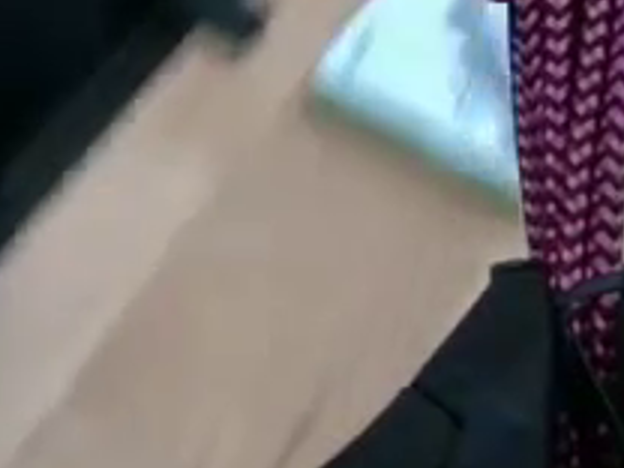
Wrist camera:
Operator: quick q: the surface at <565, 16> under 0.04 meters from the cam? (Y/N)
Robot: N
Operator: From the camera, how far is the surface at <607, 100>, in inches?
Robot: 3.6 inches
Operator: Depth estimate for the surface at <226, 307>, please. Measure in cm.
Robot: 32.8 centimeters
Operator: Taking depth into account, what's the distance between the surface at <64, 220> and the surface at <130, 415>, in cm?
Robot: 7.3 centimeters
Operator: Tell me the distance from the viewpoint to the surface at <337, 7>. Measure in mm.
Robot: 393 millimeters
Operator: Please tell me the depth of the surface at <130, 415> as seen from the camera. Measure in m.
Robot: 0.310 meters
